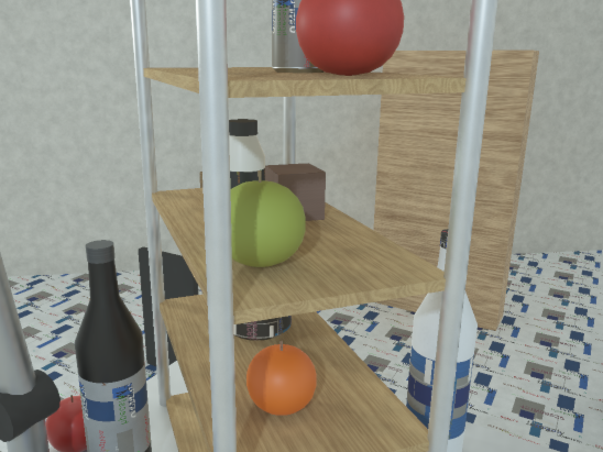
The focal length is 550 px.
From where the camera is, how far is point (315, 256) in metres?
0.496

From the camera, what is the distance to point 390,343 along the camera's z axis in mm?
2812

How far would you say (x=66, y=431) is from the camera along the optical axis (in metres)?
0.677

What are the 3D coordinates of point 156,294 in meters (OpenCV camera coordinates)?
(-0.201, 0.095, 0.755)

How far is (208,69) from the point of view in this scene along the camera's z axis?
326mm

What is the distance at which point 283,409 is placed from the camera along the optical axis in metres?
0.506

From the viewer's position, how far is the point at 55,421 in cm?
68.2

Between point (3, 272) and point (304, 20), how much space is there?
1.321 ft

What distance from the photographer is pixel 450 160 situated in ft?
9.327

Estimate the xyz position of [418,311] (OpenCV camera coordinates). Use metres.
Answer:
(0.145, 0.106, 0.686)

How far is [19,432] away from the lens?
22.26 inches

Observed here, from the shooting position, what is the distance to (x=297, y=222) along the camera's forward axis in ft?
1.467

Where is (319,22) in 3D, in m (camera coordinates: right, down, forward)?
(0.013, -0.149, 0.401)
